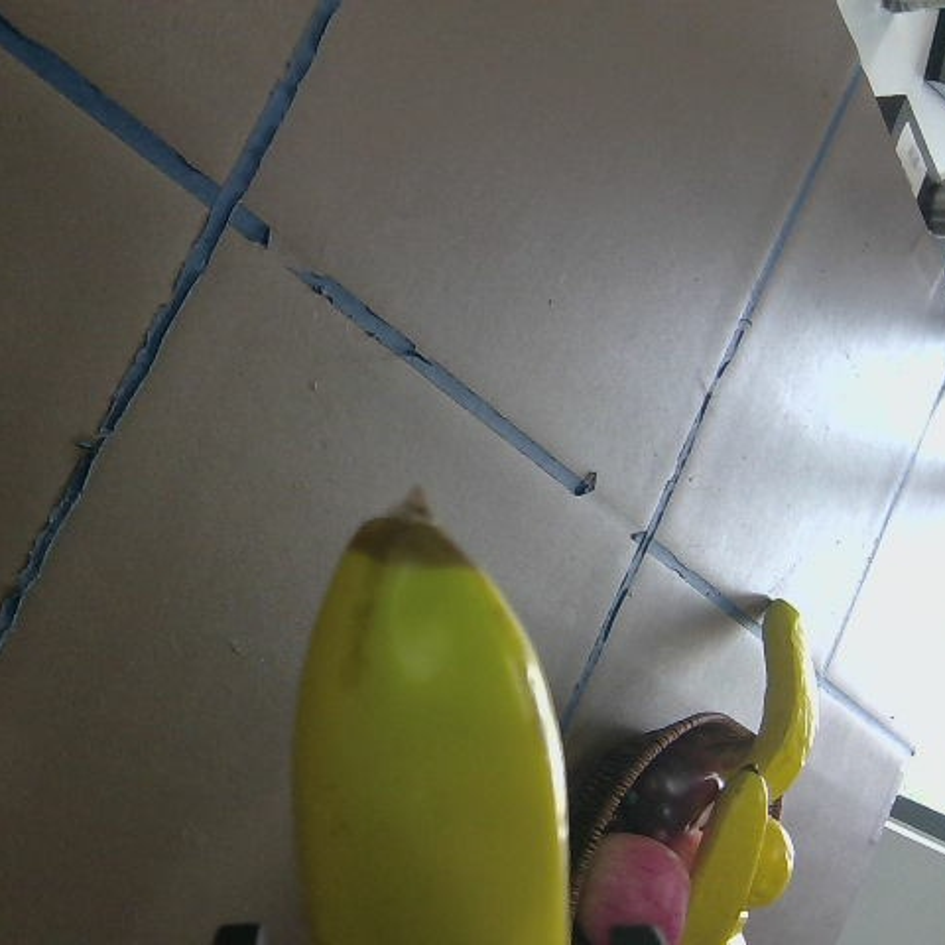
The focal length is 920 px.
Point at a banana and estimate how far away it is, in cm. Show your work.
Position in the image: (788, 727)
Opposite edges: (764, 698), (815, 703)
Span in pixels = sqrt((815 - 764)^2 + (703 - 698)^2) = 51 px
Actual span: about 4.0 cm
Distance from the camera = focal length * actual span / span in pixels = 920 * 4.0 / 51 = 72.2 cm
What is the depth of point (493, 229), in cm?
47.0
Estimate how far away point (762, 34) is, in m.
0.590
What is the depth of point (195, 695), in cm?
41.2
